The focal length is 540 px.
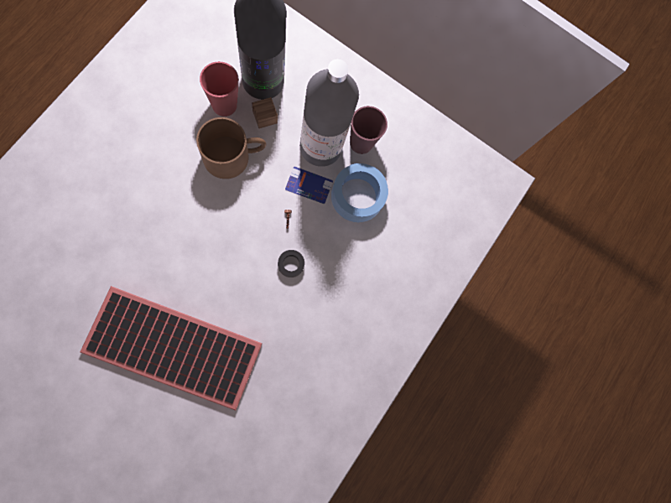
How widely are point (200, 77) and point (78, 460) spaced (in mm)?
724

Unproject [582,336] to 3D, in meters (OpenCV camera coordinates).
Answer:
(0.801, 0.276, 1.750)

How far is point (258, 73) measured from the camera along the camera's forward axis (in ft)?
3.326

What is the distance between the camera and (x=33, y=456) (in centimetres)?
94.8

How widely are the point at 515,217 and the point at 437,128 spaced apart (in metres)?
0.770

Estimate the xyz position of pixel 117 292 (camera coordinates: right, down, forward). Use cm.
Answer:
(-40.5, 7.7, 100.1)

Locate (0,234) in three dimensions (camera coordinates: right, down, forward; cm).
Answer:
(-62.8, -3.2, 101.1)

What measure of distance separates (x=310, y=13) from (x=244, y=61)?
2.307 ft

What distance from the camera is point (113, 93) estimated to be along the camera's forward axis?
108.6cm

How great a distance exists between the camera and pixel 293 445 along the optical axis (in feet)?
3.277

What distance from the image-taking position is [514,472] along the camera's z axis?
1.646 metres

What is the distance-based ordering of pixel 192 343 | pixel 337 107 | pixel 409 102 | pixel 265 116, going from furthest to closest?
pixel 409 102 → pixel 265 116 → pixel 192 343 → pixel 337 107

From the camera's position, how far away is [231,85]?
106.8cm

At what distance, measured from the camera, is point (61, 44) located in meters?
1.739

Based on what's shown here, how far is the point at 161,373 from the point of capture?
981 mm

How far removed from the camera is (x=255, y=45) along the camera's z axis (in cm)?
92.4

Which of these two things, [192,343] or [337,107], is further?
[192,343]

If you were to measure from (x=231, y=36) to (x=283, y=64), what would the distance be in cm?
18.4

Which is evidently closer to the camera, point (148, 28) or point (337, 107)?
point (337, 107)

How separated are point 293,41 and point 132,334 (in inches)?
26.83

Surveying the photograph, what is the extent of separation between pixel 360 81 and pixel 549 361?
1.112 m

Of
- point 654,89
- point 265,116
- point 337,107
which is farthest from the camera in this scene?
point 654,89

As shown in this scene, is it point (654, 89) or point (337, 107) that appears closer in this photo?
point (337, 107)
